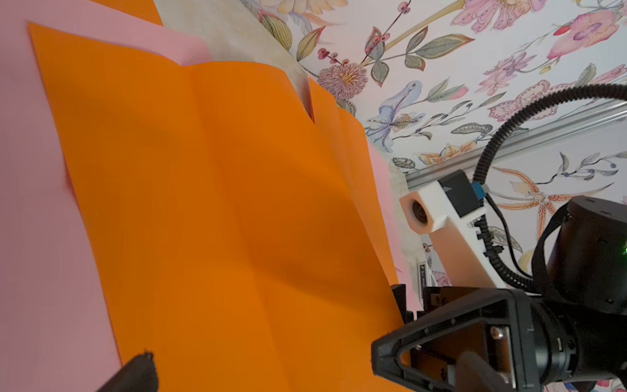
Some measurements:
(1) How far back from the lens is point (71,360) in centimeters? Reply in plain English.
Solution: I'd say 14.0 centimeters.
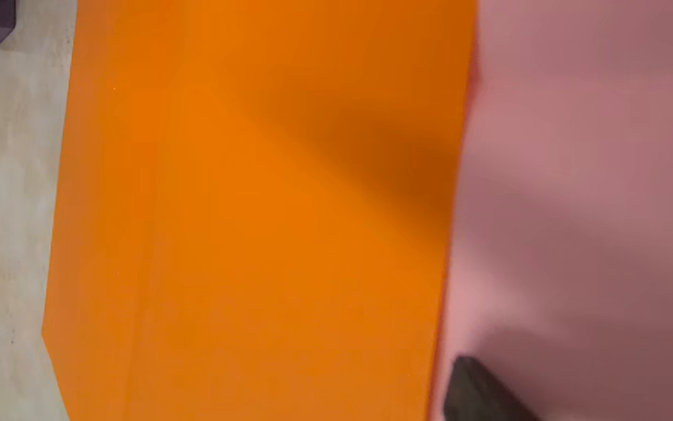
(2) How far back from the lens is point (639,333) in centimeters? Reply in plain English.
Solution: I'd say 8.7 centimeters.
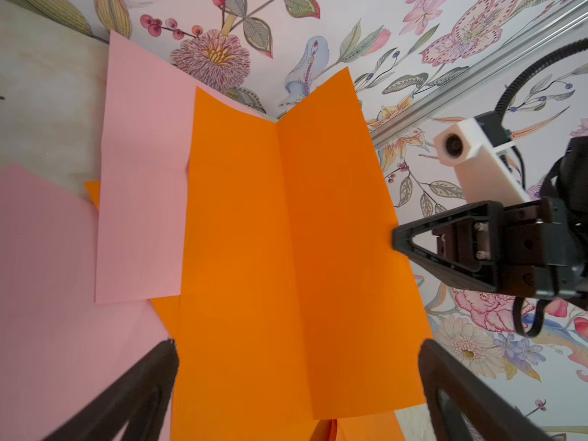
(3) How far back from the lens is point (296,114) in centimeters? Reply in plain English.
Solution: I'd say 29.5 centimeters.
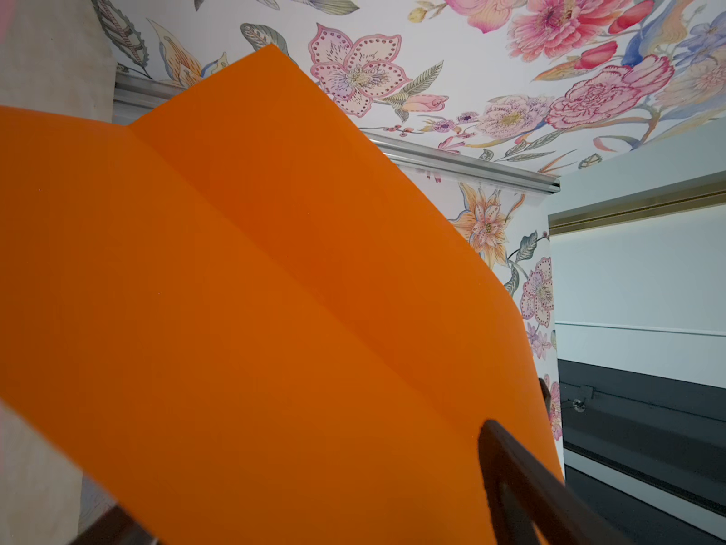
(4) How far back from the lens is point (639,293) in centimeters? Reply in plain English.
Solution: I'd say 151.9 centimeters.
